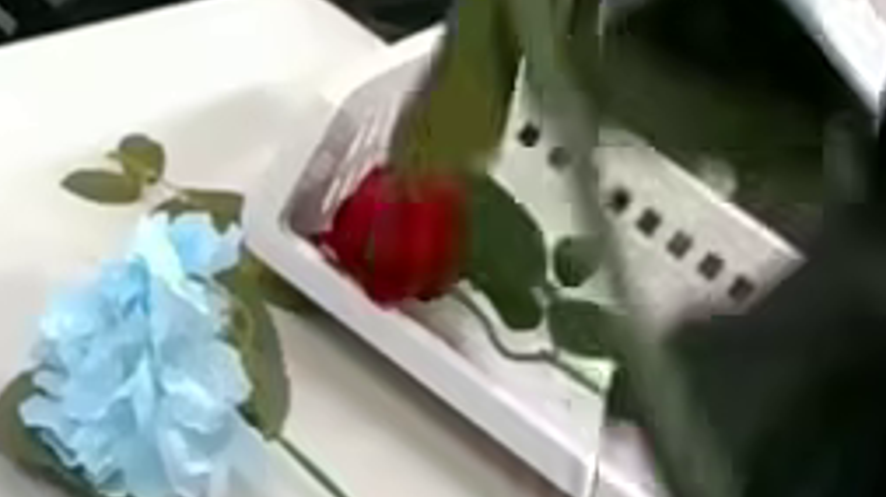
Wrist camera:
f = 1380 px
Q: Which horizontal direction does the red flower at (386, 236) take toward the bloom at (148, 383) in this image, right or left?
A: left
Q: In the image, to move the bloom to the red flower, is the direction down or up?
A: up
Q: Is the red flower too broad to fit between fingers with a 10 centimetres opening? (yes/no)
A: no
